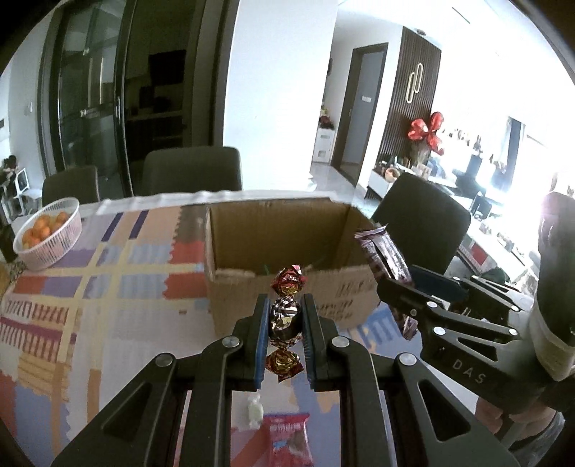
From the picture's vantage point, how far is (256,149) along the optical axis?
1303 millimetres

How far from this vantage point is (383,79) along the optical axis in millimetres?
1874

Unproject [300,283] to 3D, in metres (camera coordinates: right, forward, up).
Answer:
(0.009, 0.126, -0.023)

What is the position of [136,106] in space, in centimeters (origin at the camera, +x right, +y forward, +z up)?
(-215.1, 219.3, 199.4)

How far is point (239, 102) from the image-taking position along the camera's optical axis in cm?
108.5

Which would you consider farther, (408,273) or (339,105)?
(339,105)

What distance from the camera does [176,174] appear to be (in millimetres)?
678

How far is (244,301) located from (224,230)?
0.141 metres

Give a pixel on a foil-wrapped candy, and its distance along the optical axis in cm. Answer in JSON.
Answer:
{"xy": [286, 318], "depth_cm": 10.9}

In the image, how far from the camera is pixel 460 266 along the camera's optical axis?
1.643 metres

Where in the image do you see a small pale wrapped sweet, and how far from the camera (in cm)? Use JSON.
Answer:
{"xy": [254, 413], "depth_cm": 21.2}

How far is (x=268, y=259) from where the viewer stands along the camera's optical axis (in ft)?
1.227

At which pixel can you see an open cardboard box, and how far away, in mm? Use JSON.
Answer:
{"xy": [288, 230], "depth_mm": 348}

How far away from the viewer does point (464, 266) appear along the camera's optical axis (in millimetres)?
1629

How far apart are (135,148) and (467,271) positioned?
14.292ft

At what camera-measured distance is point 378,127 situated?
2180 mm

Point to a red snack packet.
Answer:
[289, 440]

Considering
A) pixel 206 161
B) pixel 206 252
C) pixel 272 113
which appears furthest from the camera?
pixel 272 113

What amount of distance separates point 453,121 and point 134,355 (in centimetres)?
358.1

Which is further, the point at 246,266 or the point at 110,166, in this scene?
the point at 110,166

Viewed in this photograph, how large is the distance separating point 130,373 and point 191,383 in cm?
27.1
